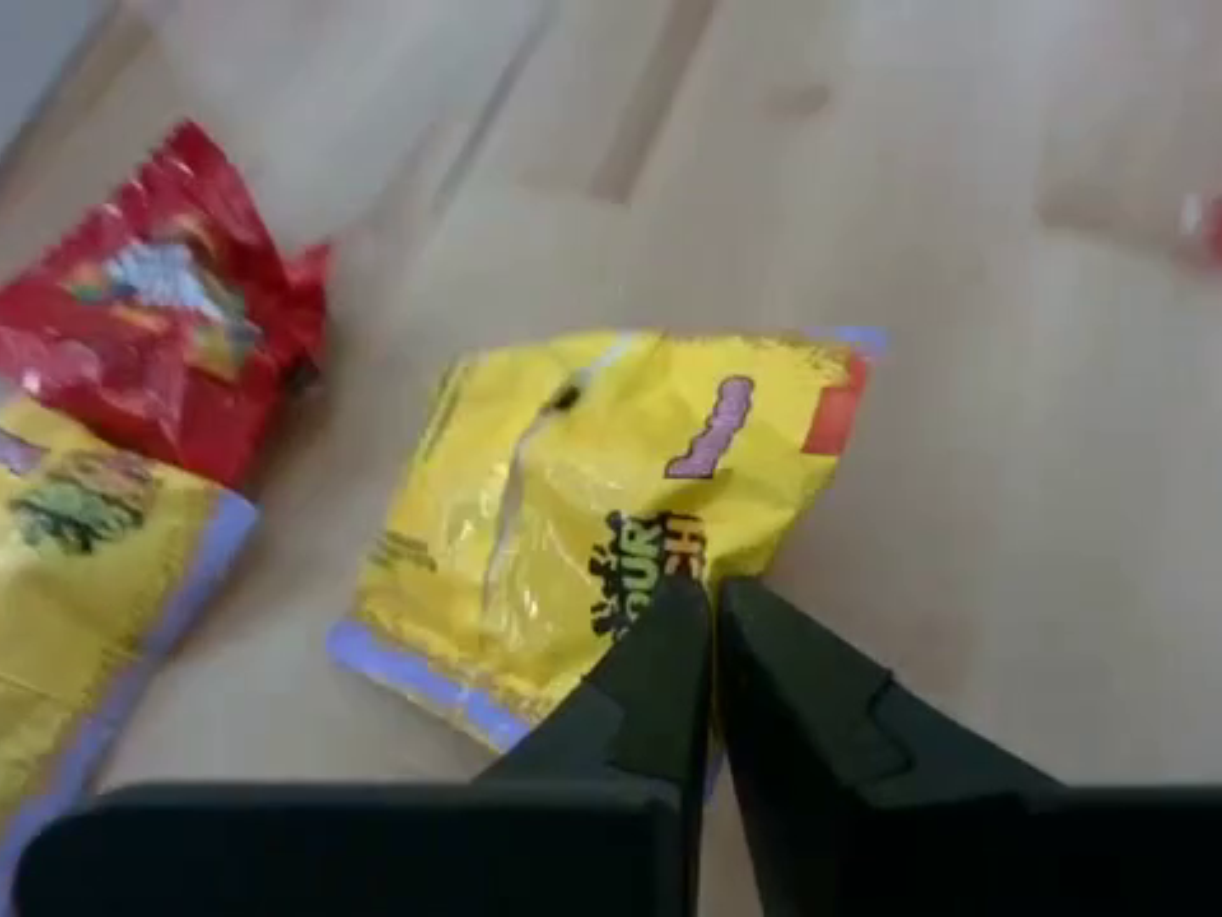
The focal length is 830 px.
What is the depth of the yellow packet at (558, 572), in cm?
12.8
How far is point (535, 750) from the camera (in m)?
0.063
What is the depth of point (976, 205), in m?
0.179
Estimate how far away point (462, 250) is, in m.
0.189
